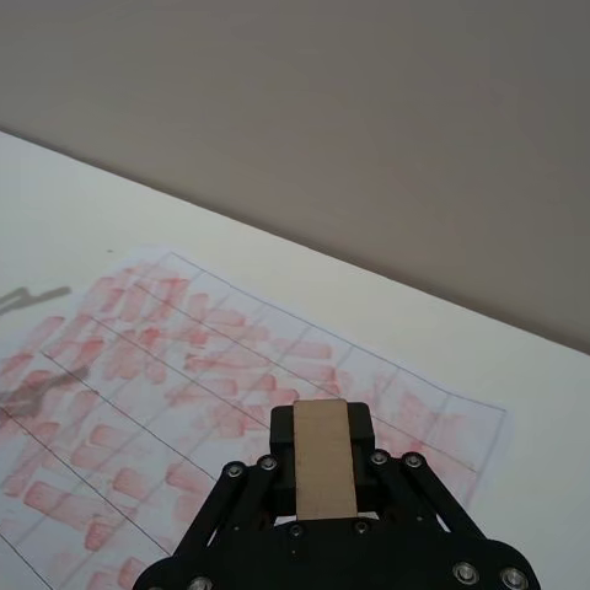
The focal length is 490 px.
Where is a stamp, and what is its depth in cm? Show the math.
Location: (320, 473)
Edge pixels: (295, 460), (351, 457)
Apparent span = sqrt((351 - 295)^2 + (460 - 457)^2) = 56 px
Real span ≈ 1.7 cm
Depth = focal length * real span / apparent span = 490 * 1.7 / 56 = 14.9 cm
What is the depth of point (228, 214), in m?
0.415
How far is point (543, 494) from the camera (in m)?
0.236
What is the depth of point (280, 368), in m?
0.295
